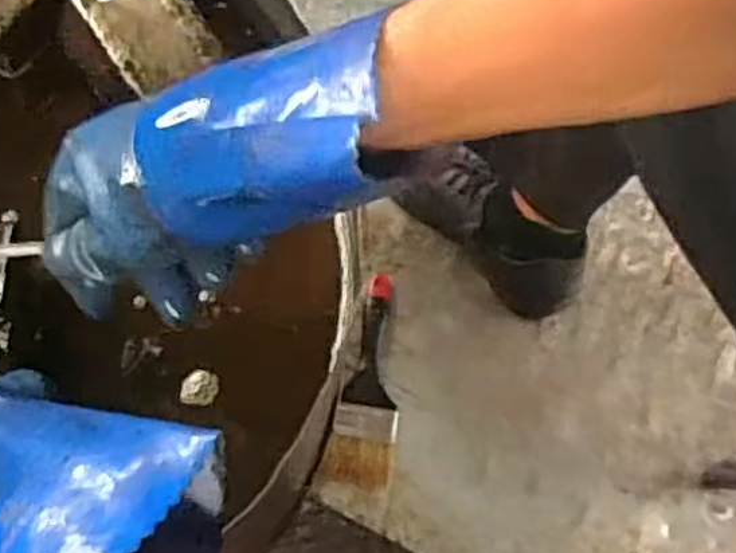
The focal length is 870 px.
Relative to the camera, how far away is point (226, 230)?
0.348m

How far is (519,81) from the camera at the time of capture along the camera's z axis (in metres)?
0.328

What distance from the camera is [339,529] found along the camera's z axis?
793 millimetres

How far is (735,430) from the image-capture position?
2.861 ft

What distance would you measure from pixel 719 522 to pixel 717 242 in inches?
16.04

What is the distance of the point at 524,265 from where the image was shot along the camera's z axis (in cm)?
83.0

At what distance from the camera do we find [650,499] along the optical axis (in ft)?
2.741

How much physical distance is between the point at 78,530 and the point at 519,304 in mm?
628

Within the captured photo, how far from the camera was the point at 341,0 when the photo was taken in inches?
41.42

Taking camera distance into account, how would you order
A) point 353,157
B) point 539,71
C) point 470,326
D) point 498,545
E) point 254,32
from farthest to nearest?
1. point 470,326
2. point 498,545
3. point 254,32
4. point 539,71
5. point 353,157

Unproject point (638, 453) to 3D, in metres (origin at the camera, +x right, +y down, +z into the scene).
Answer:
(0.259, 0.169, 0.854)

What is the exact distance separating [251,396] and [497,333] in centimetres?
25.7

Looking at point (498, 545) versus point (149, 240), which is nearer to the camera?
point (149, 240)

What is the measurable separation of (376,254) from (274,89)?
55.6cm

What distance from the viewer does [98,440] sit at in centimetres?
32.6

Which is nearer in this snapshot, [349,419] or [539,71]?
[539,71]

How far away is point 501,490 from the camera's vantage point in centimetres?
82.0

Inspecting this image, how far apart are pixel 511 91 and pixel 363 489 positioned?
0.537 metres

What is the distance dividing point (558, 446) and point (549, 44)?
1.953 feet

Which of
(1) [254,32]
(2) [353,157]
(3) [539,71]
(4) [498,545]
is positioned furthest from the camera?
(4) [498,545]

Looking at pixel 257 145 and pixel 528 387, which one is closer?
pixel 257 145

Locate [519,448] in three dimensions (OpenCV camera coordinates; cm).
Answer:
(14.2, 16.4, 83.7)

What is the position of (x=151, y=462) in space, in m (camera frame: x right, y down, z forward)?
(-0.080, 0.069, 0.317)
